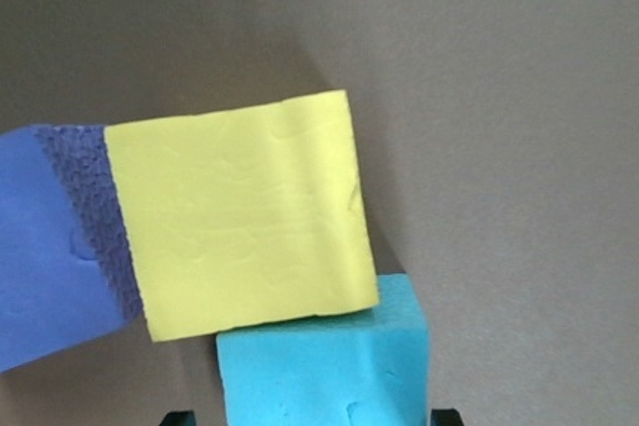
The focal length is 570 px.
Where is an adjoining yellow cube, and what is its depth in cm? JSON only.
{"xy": [244, 204], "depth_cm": 14.8}
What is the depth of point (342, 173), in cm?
14.8
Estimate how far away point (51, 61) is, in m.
0.199
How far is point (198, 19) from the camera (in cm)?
19.8
